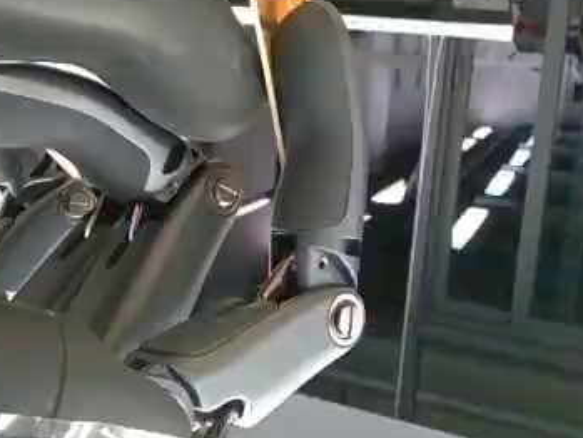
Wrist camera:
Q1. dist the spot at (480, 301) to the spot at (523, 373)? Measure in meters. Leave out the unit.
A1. 0.381

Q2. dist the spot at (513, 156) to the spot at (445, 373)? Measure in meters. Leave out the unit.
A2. 1.095

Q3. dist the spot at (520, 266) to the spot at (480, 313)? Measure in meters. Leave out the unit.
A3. 0.293

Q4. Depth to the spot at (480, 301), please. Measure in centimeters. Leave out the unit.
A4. 347.5

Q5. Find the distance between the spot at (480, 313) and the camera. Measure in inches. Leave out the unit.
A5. 136.9

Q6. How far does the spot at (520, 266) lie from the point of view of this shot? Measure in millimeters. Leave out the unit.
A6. 3407

